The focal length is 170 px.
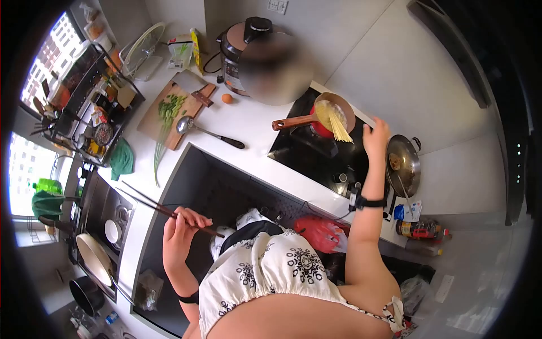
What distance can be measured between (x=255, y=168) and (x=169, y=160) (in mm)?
363

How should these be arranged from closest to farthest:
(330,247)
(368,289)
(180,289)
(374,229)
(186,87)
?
1. (368,289)
2. (180,289)
3. (374,229)
4. (186,87)
5. (330,247)

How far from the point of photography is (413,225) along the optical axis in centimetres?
67.5

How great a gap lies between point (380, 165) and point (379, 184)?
0.152 feet

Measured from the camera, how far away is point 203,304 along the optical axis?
8.26 inches

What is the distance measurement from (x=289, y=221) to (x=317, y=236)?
0.352 m

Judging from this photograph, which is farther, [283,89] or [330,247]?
[330,247]

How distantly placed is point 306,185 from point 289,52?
0.549 metres

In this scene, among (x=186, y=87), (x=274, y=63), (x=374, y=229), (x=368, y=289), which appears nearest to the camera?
(x=368, y=289)

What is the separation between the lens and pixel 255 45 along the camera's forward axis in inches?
19.73

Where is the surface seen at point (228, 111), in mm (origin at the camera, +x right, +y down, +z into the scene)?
(-200, -279, 706)

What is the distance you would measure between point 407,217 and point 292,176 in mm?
687

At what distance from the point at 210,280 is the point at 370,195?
1.322ft

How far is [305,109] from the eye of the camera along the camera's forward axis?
749 mm

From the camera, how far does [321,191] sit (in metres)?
0.724

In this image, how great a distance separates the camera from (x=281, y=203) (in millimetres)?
1506

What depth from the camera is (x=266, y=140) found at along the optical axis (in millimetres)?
707

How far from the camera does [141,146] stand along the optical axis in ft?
1.951

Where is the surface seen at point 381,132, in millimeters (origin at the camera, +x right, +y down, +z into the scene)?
(292, -116, 395)

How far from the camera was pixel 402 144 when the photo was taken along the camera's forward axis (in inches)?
28.52

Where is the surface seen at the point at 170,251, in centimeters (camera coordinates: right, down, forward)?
(-20.4, 15.0, 27.4)

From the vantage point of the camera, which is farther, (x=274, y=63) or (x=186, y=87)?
(x=186, y=87)

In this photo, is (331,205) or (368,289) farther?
(331,205)
